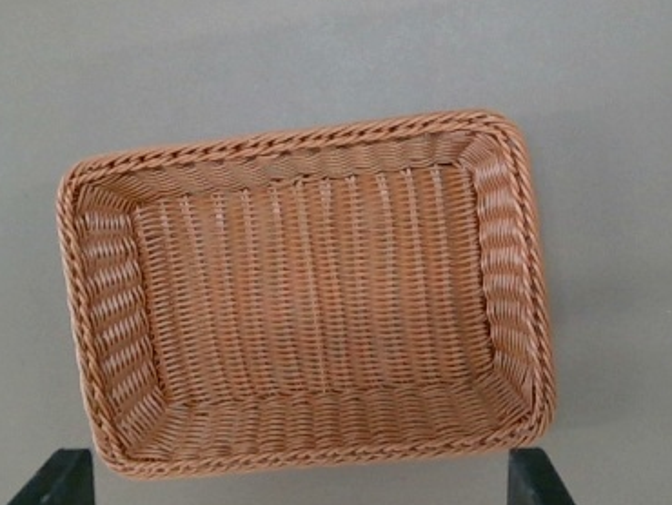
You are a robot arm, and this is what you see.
> Does the brown basket at (302, 298) stretch wider than 160 millimetres?
[a] Yes
[b] No
a
> In the real world, how long is the brown basket at (302, 298)?
[a] 70 millimetres
[b] 152 millimetres
[c] 330 millimetres
[d] 33 millimetres
c
